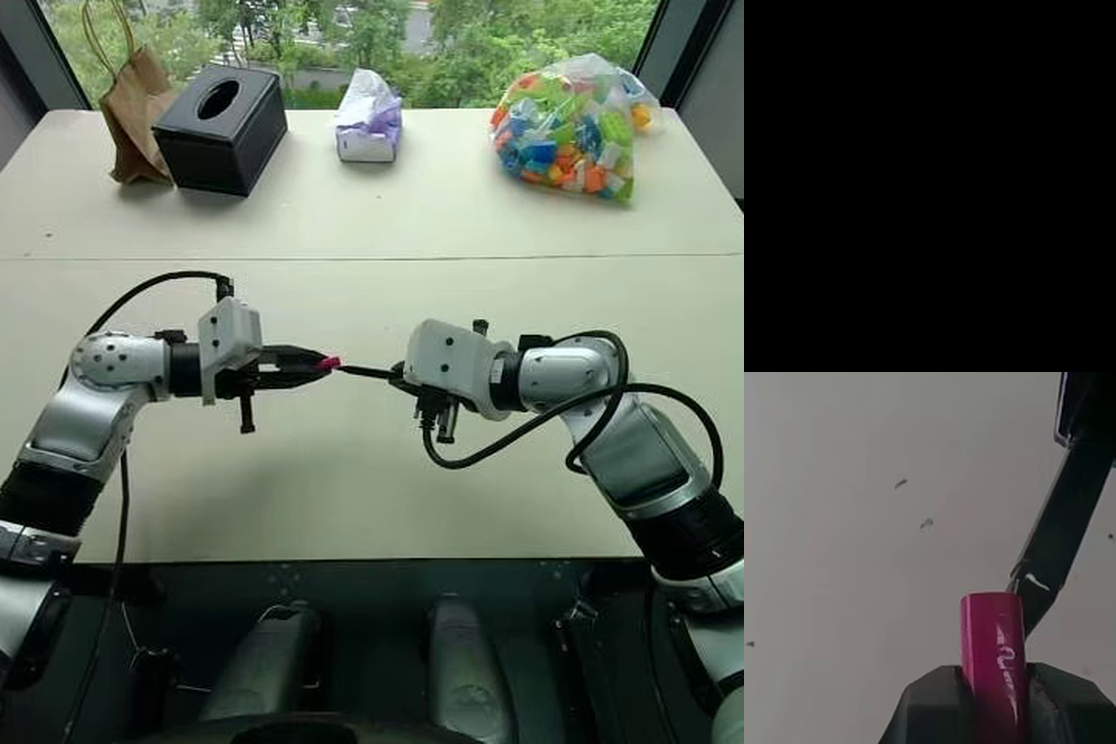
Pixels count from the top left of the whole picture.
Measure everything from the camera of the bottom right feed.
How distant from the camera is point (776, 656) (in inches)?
7.37

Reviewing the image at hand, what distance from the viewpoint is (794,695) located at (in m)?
0.175

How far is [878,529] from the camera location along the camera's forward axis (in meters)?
0.221

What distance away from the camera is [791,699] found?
6.86 inches

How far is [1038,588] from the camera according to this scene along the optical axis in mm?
114

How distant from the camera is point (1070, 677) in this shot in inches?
3.47

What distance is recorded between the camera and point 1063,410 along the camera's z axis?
125 mm
